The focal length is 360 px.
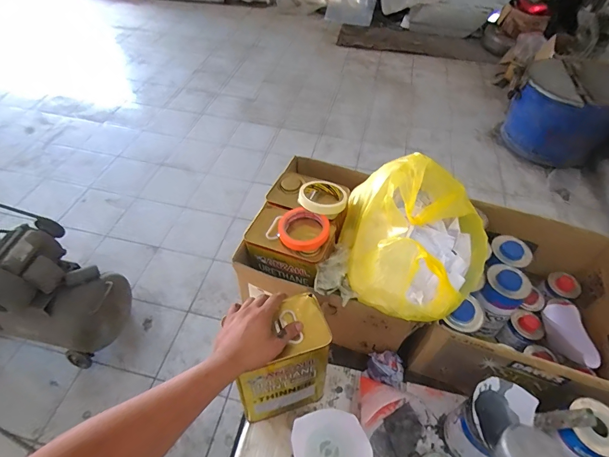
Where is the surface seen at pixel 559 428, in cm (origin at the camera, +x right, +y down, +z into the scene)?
(41.1, 32.3, 58.3)

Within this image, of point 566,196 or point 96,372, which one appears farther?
point 566,196

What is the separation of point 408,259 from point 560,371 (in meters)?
0.328

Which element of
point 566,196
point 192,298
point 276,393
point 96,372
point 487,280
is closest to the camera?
point 276,393

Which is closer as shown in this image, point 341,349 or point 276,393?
point 276,393

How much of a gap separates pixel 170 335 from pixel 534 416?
4.455 feet

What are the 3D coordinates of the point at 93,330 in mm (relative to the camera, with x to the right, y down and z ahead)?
(-748, 363, 1285)

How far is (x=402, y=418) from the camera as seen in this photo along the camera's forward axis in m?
0.746

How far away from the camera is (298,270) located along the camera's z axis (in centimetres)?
72.3

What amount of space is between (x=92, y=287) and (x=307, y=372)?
0.930 metres

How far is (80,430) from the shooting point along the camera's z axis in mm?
366

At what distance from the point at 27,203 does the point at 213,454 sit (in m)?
1.752

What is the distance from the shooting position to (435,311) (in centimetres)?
60.5

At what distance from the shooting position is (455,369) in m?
0.733

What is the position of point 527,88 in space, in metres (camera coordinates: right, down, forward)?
(1.458, -0.918, 2.364)

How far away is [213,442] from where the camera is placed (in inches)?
51.00

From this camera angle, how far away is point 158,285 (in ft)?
5.796

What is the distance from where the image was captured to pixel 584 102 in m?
2.162

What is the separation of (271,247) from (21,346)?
132.6 cm

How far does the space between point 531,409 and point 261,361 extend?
0.475 meters

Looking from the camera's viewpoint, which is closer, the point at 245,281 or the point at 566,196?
the point at 245,281

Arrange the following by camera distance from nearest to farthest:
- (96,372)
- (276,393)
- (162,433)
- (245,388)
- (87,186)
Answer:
(162,433) < (245,388) < (276,393) < (96,372) < (87,186)

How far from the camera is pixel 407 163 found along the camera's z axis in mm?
696
